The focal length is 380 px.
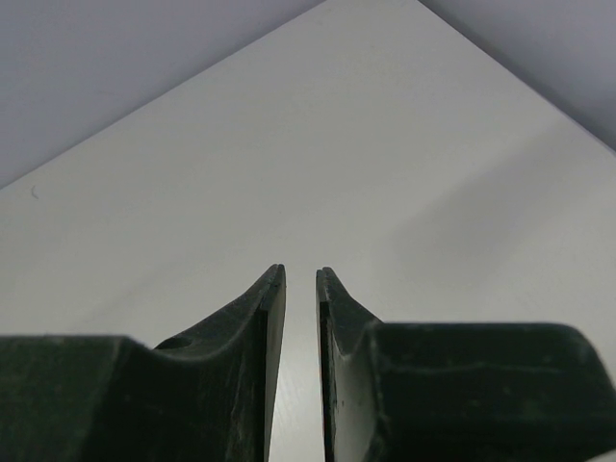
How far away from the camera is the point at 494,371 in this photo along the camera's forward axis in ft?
0.105

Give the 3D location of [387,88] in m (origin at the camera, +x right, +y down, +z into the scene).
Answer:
(0.085, -0.165, 0.443)

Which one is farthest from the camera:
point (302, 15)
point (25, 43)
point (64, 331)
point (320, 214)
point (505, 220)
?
point (302, 15)

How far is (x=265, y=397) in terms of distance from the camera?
0.094 m

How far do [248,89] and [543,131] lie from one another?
36.3cm

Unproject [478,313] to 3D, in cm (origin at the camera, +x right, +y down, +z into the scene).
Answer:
(12.9, 6.7, 29.7)

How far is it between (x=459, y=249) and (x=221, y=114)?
360 millimetres

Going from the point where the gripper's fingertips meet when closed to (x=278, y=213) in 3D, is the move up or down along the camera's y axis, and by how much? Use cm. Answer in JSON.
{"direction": "up", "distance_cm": 3.3}

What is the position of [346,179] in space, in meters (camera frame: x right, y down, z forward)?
(0.033, -0.051, 0.398)

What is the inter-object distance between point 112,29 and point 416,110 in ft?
1.340

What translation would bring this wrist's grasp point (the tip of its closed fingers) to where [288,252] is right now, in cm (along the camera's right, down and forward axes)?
(-2.4, 0.7, 22.7)

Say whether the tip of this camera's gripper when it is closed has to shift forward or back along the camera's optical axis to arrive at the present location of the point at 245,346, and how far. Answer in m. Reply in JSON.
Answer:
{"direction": "back", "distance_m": 0.076}

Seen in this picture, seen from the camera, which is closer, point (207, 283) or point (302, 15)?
point (207, 283)

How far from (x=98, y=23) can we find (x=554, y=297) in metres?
0.593

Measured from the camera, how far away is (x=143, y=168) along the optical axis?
512mm

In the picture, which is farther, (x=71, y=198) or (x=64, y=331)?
(x=71, y=198)

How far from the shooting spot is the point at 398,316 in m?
0.314

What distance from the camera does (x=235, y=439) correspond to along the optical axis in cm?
7.0

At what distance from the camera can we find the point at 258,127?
47.9 centimetres

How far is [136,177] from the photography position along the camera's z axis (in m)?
0.508

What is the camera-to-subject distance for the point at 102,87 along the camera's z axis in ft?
1.780

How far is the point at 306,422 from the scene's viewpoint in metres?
0.297

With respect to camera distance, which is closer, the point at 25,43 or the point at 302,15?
the point at 25,43

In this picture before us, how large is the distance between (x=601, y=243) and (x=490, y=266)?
0.275 feet

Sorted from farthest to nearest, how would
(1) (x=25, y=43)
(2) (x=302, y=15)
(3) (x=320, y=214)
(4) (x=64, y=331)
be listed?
(2) (x=302, y=15)
(1) (x=25, y=43)
(4) (x=64, y=331)
(3) (x=320, y=214)

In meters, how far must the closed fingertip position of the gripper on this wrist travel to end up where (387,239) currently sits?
0.213

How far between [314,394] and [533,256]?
0.688 ft
